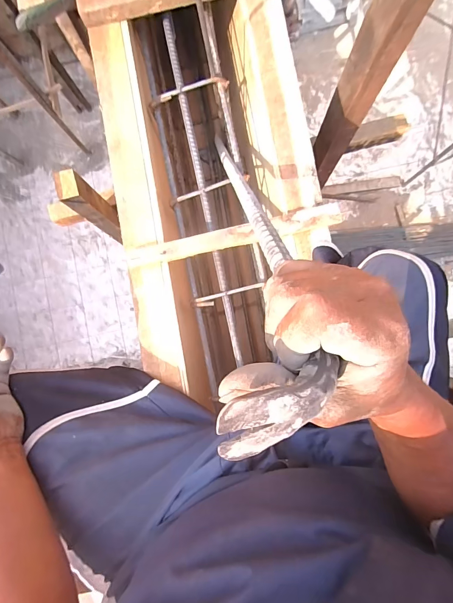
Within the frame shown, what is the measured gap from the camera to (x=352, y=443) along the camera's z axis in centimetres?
38.5

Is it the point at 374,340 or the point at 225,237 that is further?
the point at 225,237

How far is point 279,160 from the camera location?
54.8cm

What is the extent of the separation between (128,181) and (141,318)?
0.753 feet

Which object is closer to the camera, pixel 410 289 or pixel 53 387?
pixel 410 289

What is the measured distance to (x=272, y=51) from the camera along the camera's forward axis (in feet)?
1.820

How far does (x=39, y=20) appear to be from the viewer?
53.8 cm

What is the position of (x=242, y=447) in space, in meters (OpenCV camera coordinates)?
(0.007, 0.065, 0.150)

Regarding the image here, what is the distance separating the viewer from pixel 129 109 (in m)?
0.567

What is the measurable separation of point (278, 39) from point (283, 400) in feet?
2.068

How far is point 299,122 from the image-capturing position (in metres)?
0.548

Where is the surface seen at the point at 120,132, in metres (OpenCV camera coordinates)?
(-0.177, -0.283, 0.562)

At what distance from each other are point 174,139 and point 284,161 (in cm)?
33.7

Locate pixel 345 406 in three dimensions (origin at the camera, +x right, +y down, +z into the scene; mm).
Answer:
(63, 56, 180)

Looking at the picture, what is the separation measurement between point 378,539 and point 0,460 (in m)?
0.409

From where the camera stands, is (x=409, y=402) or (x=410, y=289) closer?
(x=409, y=402)

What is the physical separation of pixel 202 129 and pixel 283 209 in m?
0.536

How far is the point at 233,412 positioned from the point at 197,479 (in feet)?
1.007

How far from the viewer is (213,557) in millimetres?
267

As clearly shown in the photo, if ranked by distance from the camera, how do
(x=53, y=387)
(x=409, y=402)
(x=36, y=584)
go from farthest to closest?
(x=53, y=387) → (x=36, y=584) → (x=409, y=402)

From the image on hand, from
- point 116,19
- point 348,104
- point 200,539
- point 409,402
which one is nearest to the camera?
point 409,402

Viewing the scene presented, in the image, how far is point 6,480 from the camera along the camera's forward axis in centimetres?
38.9

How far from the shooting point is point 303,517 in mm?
284
